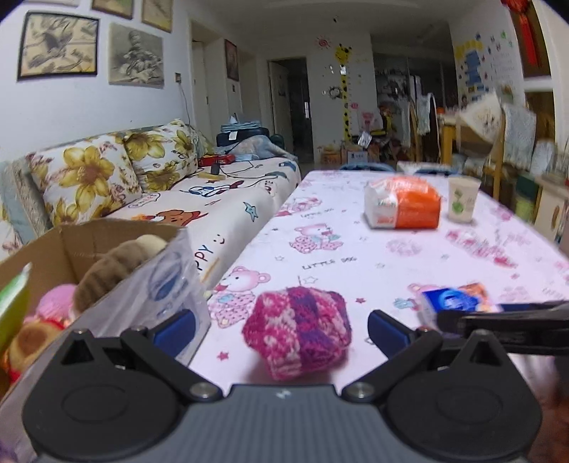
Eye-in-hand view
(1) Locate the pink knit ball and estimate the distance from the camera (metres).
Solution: (298, 330), 0.157 m
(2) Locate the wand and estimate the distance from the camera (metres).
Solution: The camera can't see the wand from here.
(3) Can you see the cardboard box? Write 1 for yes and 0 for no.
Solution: 1
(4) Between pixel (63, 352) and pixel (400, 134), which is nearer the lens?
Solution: Pixel (63, 352) is nearer the lens.
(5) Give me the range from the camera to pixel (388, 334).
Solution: Pixel (388, 334) sits about 0.111 m away.
